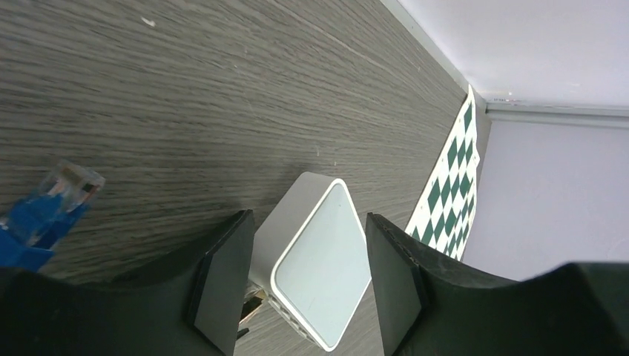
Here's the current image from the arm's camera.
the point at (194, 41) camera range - 117 millimetres
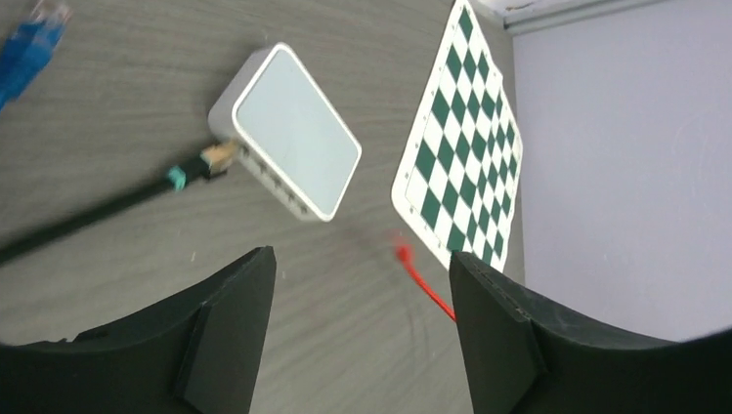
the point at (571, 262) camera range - 758 millimetres
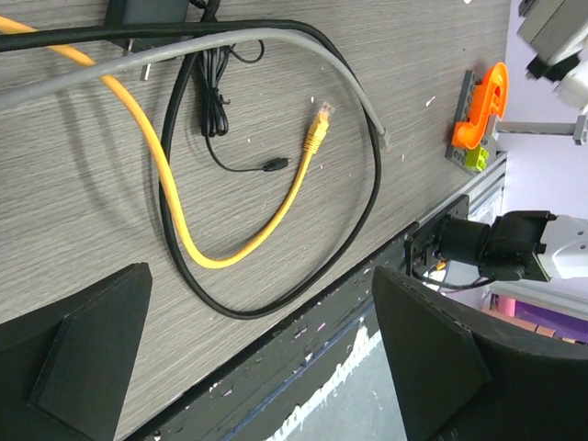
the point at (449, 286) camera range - 654 millimetres
